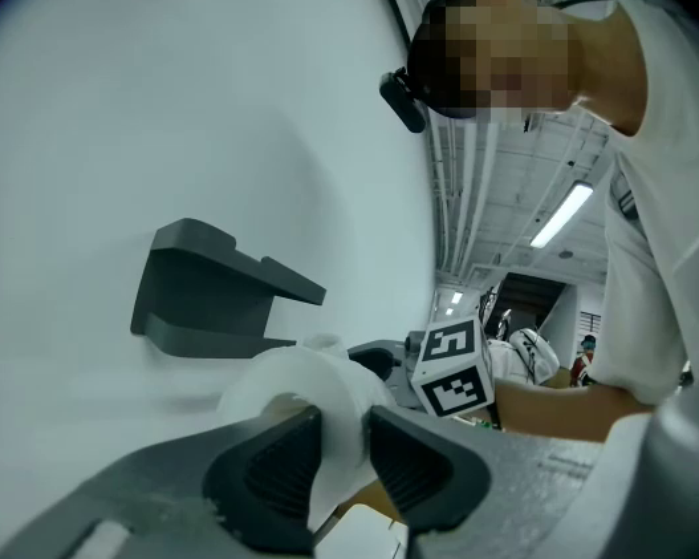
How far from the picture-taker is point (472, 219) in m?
2.04

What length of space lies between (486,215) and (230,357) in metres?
2.84

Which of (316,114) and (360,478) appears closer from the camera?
(360,478)

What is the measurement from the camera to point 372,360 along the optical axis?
268mm

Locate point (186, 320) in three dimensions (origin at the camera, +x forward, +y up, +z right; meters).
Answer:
(0.168, -0.040, -0.170)

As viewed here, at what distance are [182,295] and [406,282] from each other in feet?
3.62

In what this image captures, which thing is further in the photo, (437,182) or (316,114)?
(437,182)

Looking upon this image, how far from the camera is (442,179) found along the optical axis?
1.61 meters

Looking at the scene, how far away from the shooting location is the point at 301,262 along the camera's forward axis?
32.8 centimetres

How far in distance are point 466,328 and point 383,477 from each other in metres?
0.16

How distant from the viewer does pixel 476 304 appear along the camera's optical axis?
4278 mm

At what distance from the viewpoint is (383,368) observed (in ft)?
0.86

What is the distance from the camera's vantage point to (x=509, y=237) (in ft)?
7.60

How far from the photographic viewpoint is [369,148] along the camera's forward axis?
50.1 cm

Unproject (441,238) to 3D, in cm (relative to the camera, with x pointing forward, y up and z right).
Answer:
(266.7, 58.3, 126.6)

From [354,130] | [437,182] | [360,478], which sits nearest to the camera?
[360,478]

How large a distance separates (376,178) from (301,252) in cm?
38.4

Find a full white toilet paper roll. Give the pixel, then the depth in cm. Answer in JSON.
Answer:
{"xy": [308, 385], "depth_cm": 9.7}

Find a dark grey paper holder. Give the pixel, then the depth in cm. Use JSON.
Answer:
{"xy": [222, 299], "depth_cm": 20.7}
